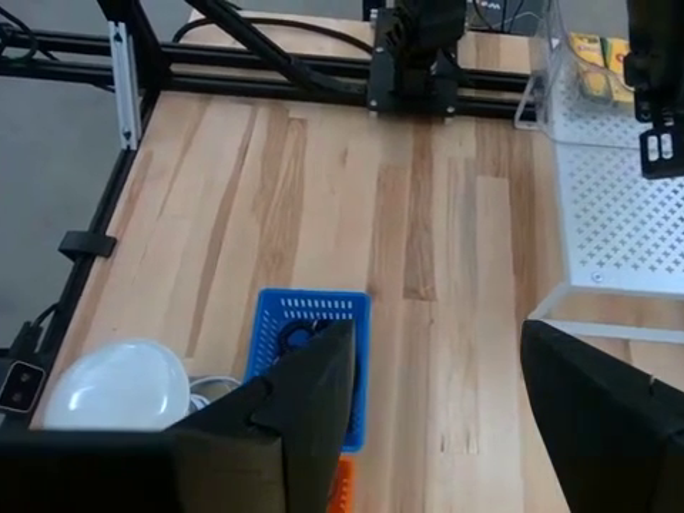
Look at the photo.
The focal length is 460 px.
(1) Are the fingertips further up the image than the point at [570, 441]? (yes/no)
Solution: yes
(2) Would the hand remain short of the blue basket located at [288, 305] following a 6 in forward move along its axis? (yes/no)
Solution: yes
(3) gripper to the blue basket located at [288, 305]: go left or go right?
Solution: left
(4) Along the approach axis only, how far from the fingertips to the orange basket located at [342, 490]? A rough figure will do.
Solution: 9 in
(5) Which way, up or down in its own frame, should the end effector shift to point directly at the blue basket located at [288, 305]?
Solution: down
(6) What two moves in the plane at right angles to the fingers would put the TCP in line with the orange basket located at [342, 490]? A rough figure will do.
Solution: left: 2 in, down: 11 in
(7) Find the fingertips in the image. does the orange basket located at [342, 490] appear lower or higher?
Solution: lower
